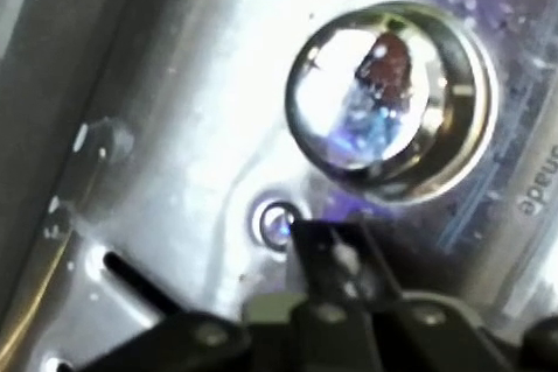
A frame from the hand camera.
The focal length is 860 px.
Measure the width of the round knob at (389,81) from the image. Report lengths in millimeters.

38 mm

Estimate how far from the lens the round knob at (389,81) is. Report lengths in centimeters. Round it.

16 cm

